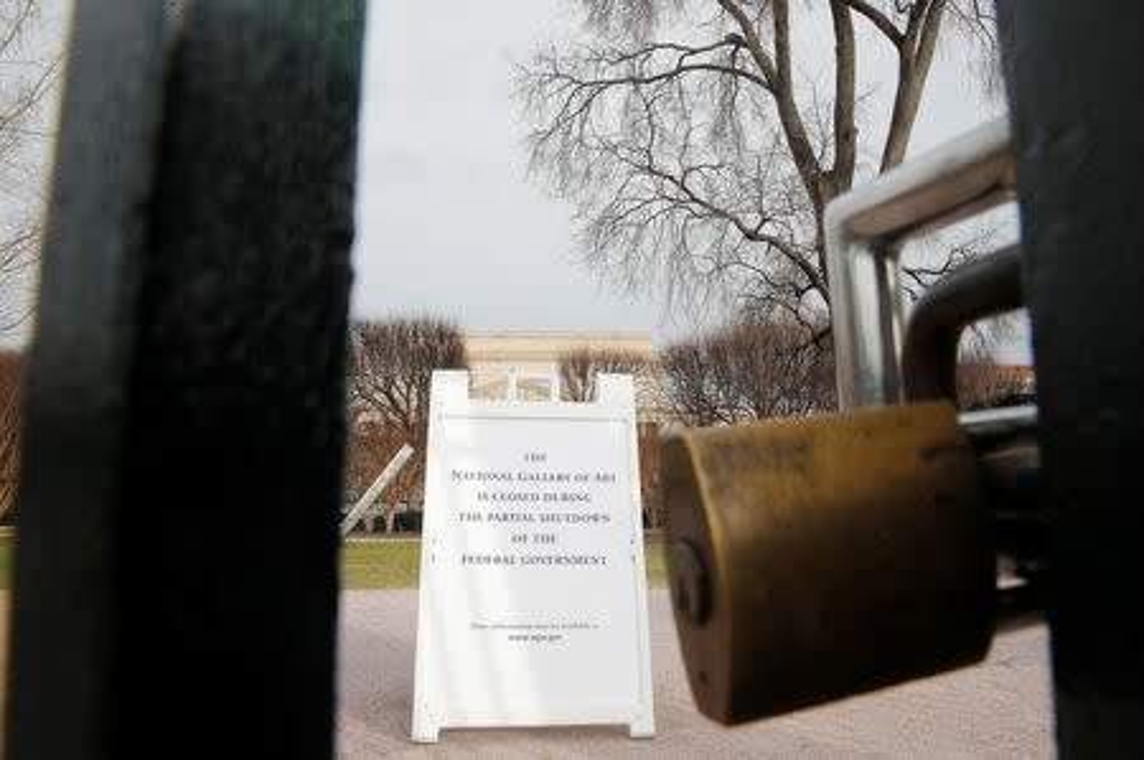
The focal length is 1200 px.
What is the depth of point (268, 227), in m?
1.802
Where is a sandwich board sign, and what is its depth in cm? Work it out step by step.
Location: (532, 563)
Edges: (532, 725), (552, 377)
Apparent size = sqrt((552 - 532)^2 + (725 - 377)^2) = 349 px
Real size ≈ 108.0 cm
Distance from the camera = focal length * real size / apparent size = 1200 * 108.0 / 349 = 371.3 cm
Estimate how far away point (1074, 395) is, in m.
1.809
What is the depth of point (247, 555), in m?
1.793
